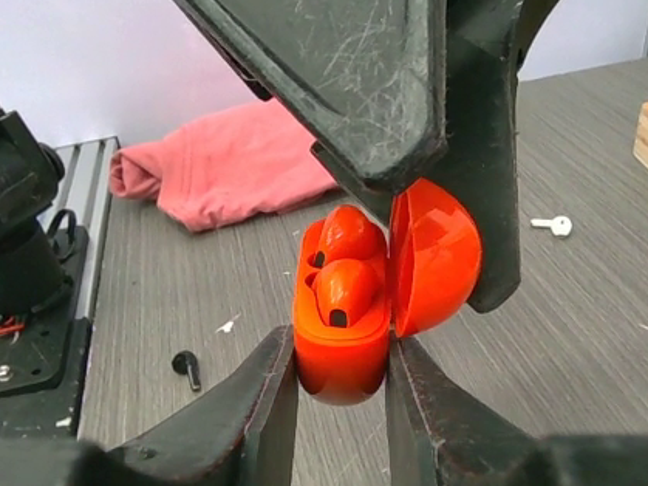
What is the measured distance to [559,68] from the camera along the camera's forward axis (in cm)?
80.5

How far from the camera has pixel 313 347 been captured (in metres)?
0.119

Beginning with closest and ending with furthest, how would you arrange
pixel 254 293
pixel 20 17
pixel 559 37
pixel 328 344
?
pixel 328 344 < pixel 254 293 < pixel 20 17 < pixel 559 37

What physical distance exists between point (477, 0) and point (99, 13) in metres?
0.602

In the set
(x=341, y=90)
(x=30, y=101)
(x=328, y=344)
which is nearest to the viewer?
(x=341, y=90)

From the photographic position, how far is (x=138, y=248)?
0.541 meters

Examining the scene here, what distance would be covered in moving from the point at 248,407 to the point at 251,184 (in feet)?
1.594

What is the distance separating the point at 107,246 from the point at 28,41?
28.1 centimetres

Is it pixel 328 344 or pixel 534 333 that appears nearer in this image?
pixel 328 344

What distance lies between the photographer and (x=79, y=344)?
442mm

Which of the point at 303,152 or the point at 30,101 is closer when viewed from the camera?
the point at 303,152

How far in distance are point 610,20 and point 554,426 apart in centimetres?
64.4

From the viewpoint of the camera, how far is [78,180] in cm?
66.0

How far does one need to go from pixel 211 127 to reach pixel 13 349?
11.11 inches

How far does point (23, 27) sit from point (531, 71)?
61.0cm

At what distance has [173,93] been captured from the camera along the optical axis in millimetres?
731

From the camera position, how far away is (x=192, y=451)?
75 mm

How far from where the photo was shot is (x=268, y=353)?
0.405 feet

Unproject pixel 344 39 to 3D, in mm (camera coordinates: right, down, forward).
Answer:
(3, -32, 97)

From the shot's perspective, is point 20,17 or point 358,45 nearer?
point 358,45

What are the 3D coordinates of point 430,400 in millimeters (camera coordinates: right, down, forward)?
(17, 25, 94)

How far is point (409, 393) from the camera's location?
0.321 feet

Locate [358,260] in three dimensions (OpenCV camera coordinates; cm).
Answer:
(0.7, 0.4, 12.9)
